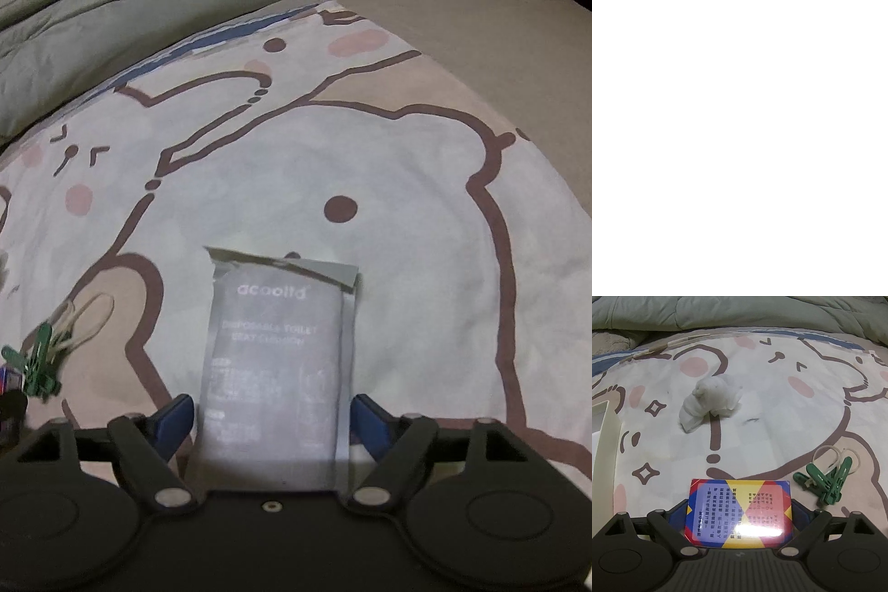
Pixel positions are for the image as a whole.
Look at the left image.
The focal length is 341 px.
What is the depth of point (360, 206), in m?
0.190
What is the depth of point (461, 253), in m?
0.165
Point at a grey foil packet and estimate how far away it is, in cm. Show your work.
Pixel: (276, 346)
Edge pixels: (203, 367), (352, 379)
Size in pixels = √((352 − 203)² + (379 − 367)²) = 149 px
Actual size ≈ 6.3 cm
Distance = focal length × actual size ÷ size in pixels = 341 × 6.3 ÷ 149 = 14.4 cm
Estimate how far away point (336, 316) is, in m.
0.143
